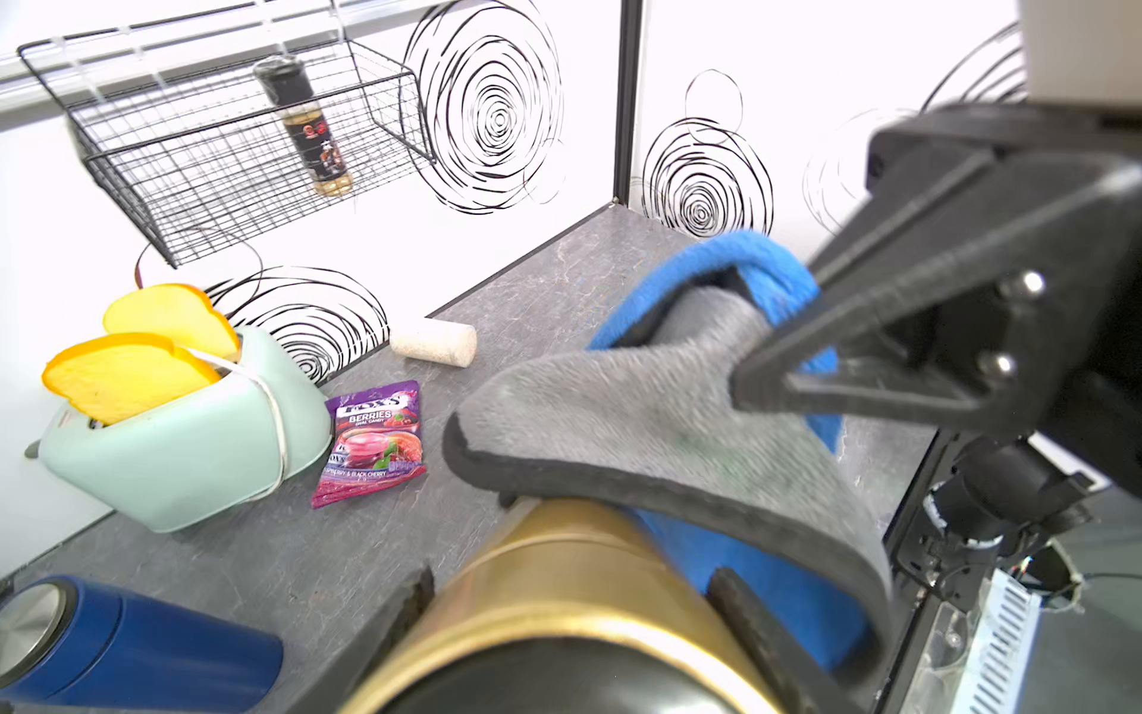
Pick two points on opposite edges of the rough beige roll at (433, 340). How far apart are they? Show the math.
Physical span ≈ 13.6 cm
Edges: (390, 333), (476, 348)
Apparent span = √((476 − 390)² + (348 − 333)²) = 87 px
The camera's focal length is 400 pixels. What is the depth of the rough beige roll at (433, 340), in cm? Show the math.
Distance from the camera = focal length × physical span ÷ apparent span = 400 × 13.6 ÷ 87 = 62.5 cm
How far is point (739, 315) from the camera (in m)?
0.105
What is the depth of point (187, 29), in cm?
38.1
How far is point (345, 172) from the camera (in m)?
0.411
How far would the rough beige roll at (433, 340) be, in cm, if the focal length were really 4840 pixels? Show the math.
Distance from the camera = focal length × physical span ÷ apparent span = 4840 × 13.6 ÷ 87 = 756.6 cm
